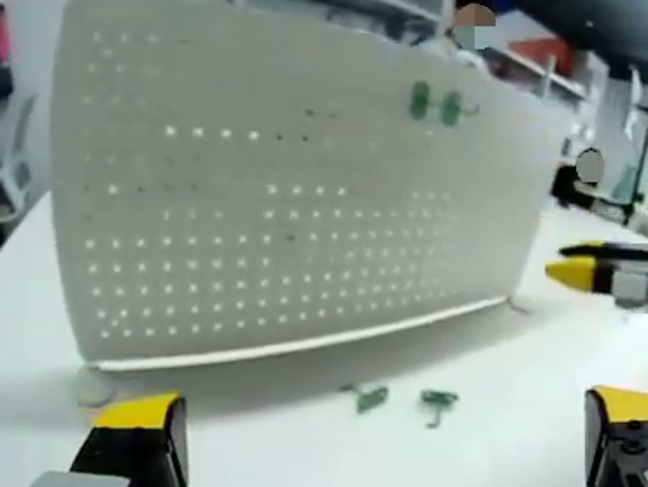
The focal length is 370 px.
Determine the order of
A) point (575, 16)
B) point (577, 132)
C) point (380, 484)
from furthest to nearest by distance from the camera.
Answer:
1. point (577, 132)
2. point (575, 16)
3. point (380, 484)

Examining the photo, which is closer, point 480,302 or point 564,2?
point 480,302

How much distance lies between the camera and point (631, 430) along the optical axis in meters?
0.062

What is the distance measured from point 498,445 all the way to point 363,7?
9.647 feet

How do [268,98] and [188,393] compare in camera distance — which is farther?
[188,393]

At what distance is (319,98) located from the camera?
339 mm

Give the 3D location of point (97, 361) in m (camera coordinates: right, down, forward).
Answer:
(-0.258, 0.133, 0.346)

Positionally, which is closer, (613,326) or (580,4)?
(613,326)

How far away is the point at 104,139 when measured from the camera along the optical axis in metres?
0.271

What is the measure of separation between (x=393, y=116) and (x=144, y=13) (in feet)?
0.898

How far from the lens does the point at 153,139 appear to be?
0.291 metres

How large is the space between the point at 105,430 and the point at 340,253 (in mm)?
361

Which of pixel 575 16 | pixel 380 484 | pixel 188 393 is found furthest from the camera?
pixel 575 16

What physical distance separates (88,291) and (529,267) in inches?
35.36

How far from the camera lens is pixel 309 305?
44.0 cm

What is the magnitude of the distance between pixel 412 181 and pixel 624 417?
0.383 meters

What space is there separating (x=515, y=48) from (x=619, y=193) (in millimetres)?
2539

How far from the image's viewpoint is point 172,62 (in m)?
0.269

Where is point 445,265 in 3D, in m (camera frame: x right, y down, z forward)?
(0.176, 0.033, 0.522)

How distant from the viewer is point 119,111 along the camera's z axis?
0.267 metres

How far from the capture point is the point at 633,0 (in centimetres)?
195.1

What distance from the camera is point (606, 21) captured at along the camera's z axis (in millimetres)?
2545

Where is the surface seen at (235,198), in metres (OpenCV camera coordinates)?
(-0.085, -0.041, 0.347)
